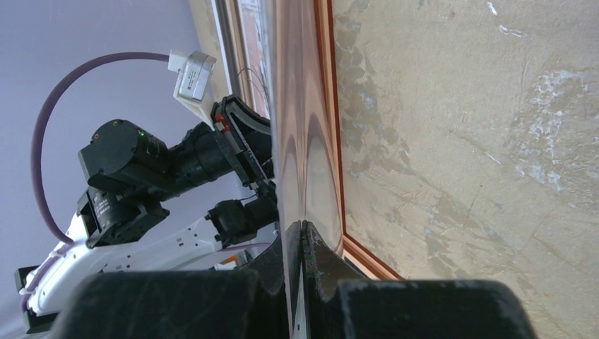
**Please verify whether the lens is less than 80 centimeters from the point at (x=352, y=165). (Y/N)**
Y

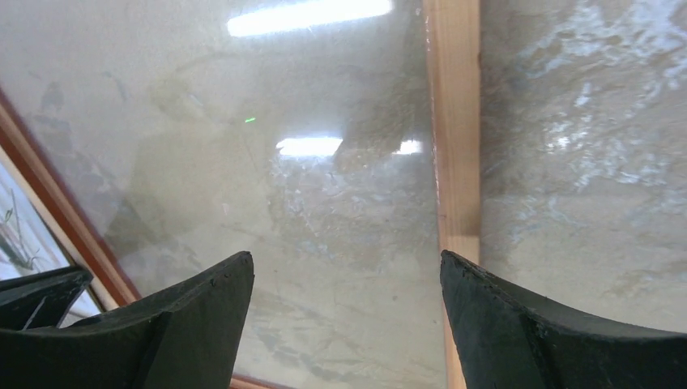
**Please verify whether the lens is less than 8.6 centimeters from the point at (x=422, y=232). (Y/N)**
N

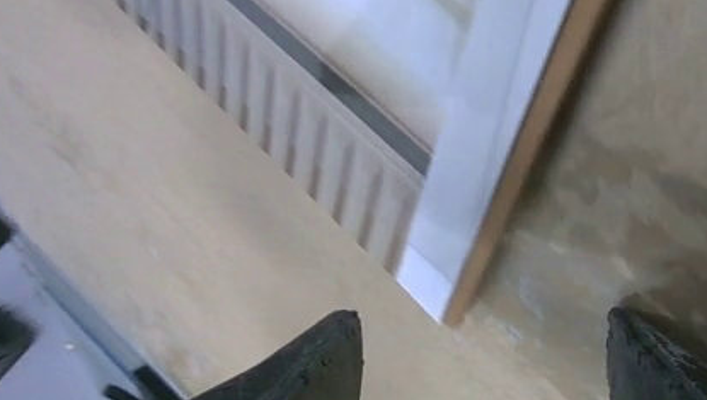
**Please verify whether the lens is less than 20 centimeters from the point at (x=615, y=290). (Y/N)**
Y

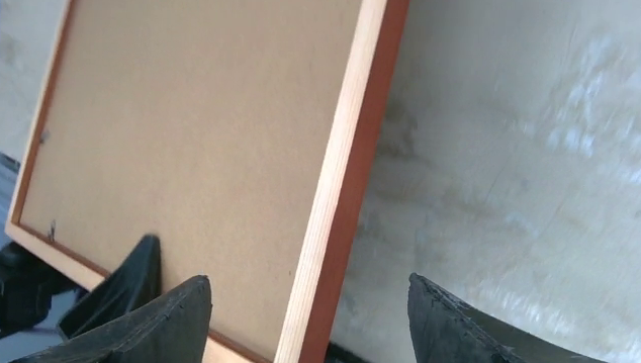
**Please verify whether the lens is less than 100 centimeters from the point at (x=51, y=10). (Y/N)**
Y

